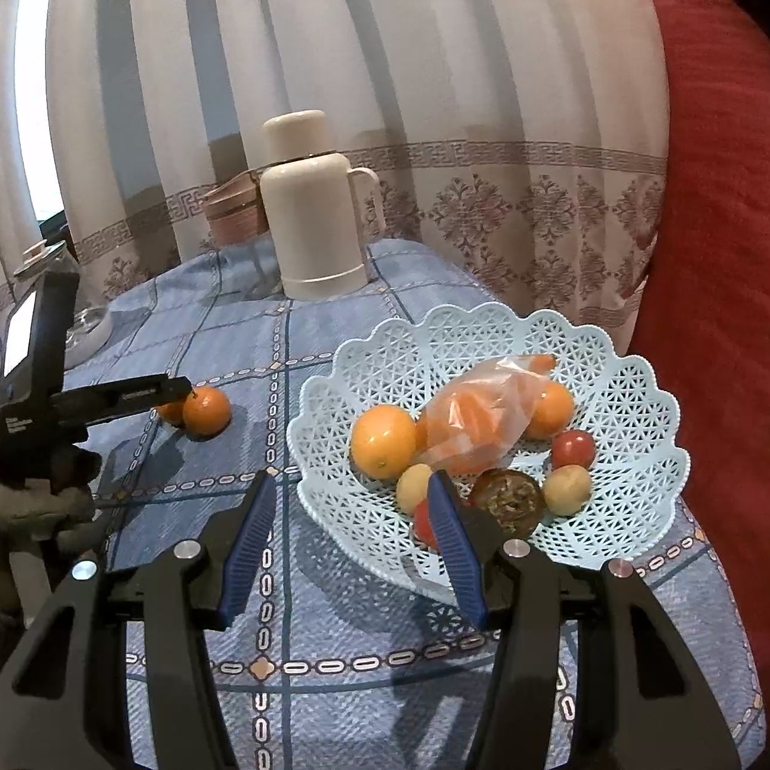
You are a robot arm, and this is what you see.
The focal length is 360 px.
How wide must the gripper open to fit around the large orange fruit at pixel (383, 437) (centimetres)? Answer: 3.5 centimetres
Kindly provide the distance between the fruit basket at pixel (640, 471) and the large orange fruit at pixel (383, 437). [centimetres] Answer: 14.5 centimetres
